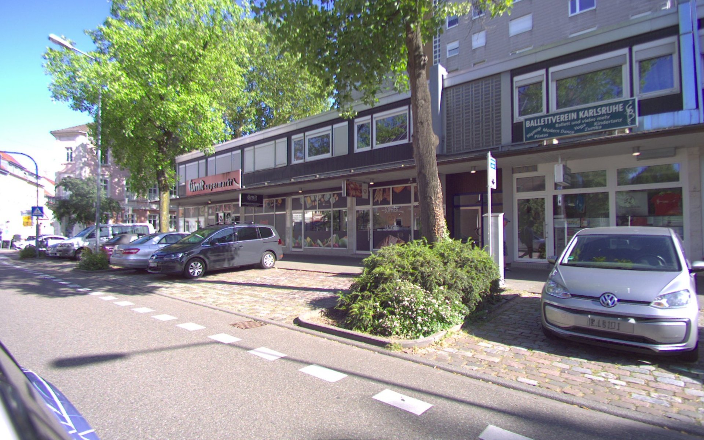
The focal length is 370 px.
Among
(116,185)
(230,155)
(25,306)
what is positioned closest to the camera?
(25,306)

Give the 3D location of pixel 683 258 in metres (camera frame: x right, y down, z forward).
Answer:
(4.91, 0.56, 5.33)

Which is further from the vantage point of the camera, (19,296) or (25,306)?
(19,296)

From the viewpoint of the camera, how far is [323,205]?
18707mm

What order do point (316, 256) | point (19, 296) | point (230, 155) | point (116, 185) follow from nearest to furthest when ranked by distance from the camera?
point (19, 296) → point (316, 256) → point (230, 155) → point (116, 185)

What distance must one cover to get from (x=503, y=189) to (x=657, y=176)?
4.35 meters

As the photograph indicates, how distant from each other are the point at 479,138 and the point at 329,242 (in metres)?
8.56

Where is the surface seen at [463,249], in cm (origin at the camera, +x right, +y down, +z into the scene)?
(209, 54, 651)

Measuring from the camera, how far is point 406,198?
15.5m

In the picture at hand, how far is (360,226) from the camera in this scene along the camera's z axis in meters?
17.2

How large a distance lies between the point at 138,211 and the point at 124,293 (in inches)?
1549

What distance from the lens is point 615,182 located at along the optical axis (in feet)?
35.6

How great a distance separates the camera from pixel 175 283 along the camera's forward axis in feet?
36.2

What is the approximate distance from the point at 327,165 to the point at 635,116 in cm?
1264

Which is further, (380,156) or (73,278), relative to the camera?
(380,156)

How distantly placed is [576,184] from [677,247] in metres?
5.98

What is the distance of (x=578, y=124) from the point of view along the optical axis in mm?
9791

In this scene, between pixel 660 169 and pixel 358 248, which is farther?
pixel 358 248

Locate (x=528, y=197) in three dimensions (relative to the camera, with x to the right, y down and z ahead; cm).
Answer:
(617, -71, 1237)

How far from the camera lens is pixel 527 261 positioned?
1236 centimetres

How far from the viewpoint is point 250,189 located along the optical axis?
904 inches

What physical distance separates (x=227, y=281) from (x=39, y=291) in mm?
4742

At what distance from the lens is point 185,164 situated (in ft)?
95.1
